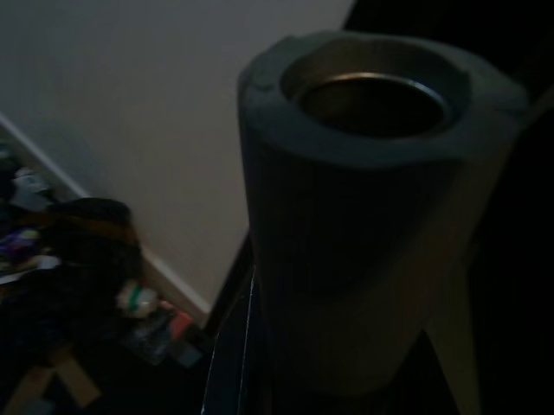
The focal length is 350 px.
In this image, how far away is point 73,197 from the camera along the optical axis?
63.8 centimetres

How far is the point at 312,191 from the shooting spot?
4.0 cm

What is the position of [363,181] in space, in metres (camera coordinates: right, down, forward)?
(0.009, -0.002, 0.038)

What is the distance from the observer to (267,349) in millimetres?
62

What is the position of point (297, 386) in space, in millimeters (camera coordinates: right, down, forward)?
(3, 31, 60)

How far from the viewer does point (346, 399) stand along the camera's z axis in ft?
0.20

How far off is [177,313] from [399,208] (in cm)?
60.3

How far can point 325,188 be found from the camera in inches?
1.54

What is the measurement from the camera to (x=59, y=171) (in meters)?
0.67

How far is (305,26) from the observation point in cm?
31.0

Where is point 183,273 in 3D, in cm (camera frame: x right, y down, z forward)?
(-16.2, 11.9, 59.7)

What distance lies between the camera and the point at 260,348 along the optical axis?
6.4cm

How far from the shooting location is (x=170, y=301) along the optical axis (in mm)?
586

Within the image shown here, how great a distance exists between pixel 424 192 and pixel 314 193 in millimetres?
12
